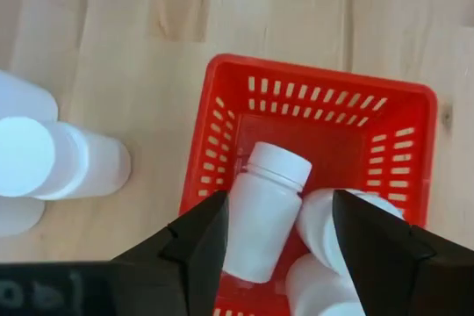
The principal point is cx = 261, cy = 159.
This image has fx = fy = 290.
- From the spot where the gripper fingertips meet, where is the bottle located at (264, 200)? I want three numbers in mm, along the camera axes x forward, y left, z up.
= (40, 8, -5)
